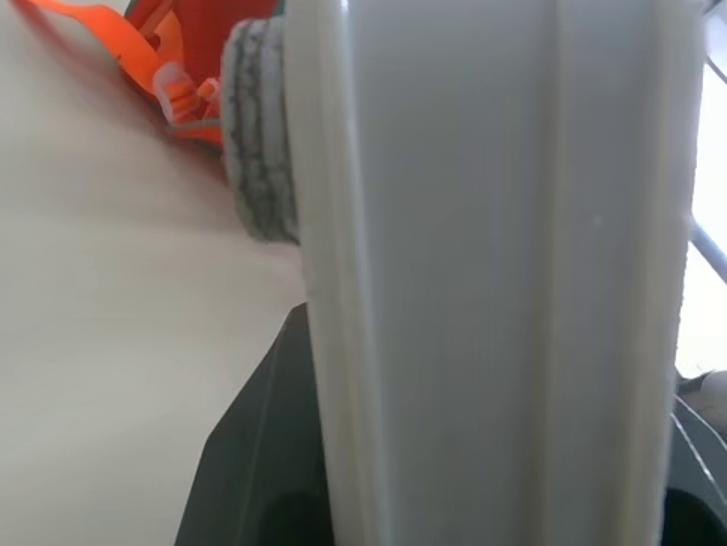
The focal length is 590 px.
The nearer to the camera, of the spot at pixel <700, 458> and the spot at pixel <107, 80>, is the spot at pixel <700, 458>.
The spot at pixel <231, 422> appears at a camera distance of 67 mm.
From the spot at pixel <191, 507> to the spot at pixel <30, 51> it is 334 mm.
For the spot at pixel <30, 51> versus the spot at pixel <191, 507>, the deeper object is the spot at pixel <30, 51>.
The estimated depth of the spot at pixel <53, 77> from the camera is 317 mm.
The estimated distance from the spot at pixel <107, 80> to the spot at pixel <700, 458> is 355 mm.
